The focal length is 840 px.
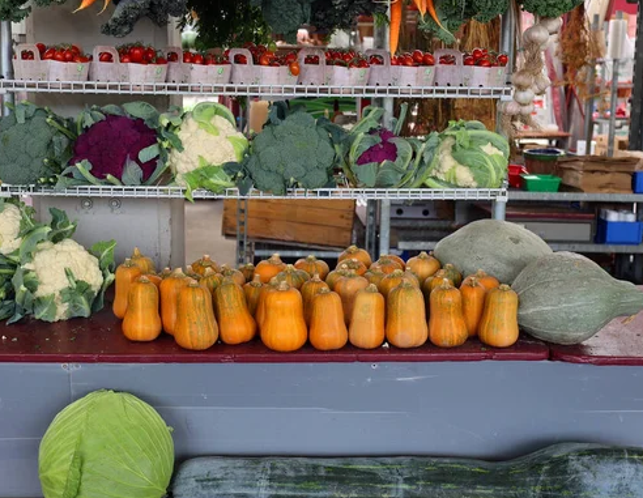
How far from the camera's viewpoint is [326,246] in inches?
240

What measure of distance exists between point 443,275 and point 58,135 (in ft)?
4.83

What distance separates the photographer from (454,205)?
6.10 meters

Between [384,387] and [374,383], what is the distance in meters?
0.04

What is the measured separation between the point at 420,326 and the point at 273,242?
355 centimetres

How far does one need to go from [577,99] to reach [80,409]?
9.65 m

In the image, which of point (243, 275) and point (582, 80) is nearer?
point (243, 275)

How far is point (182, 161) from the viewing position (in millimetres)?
3039

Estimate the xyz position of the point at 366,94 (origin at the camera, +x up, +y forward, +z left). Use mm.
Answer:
(589, 3203, -172)

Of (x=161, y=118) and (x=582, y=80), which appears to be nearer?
(x=161, y=118)

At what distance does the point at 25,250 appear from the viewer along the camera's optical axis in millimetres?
2847

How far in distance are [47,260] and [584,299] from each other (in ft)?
5.80

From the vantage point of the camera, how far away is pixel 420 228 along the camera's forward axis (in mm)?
6049

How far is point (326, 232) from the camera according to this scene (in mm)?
6054

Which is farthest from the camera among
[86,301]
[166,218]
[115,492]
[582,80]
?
[582,80]

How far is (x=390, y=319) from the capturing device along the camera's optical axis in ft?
8.83

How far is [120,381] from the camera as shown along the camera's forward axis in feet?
8.72

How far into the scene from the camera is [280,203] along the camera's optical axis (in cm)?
605

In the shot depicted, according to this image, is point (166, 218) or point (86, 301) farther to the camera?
point (166, 218)

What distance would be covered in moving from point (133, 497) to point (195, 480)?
21 cm

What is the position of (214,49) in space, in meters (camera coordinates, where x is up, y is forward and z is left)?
(0.96, 4.00, 0.51)

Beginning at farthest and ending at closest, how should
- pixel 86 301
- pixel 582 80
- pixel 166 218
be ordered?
pixel 582 80, pixel 166 218, pixel 86 301

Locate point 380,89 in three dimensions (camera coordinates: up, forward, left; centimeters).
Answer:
(61, 323, -23)
